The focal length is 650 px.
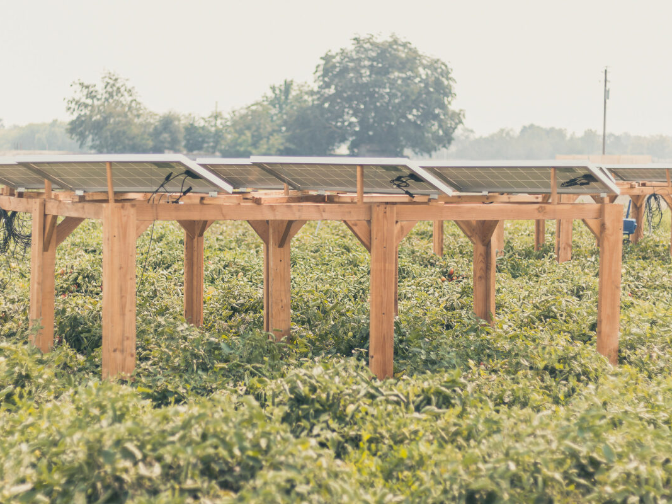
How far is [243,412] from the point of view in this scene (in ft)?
14.6

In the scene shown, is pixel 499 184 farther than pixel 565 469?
Yes

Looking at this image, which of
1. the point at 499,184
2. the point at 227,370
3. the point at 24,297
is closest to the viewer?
the point at 227,370

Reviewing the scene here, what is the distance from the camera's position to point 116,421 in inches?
172

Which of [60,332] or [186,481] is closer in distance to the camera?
[186,481]

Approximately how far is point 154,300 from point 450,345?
4.42 metres

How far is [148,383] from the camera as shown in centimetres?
584

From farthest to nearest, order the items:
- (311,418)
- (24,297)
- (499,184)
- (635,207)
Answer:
(635,207), (24,297), (499,184), (311,418)

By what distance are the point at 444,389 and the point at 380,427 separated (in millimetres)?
858

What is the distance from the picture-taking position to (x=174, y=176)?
6.26 meters

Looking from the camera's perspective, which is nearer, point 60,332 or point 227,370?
point 227,370

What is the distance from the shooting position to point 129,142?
251ft

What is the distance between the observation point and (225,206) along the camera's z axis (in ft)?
19.9

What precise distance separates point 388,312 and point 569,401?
1.84m

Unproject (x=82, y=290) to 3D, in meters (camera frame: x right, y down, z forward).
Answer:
(-4.00, 0.61, 10.11)

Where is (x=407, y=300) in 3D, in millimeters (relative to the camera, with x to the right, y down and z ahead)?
(1085, 736, 9905)

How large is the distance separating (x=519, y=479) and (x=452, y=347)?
307 centimetres

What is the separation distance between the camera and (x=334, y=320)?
8189mm

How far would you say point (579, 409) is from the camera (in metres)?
4.98

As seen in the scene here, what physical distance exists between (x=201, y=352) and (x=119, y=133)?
2965 inches

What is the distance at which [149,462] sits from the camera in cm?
399

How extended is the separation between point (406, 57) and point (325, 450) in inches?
3099

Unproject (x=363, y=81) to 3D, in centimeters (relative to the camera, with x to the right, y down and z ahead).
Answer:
(325, -2008, 7636)
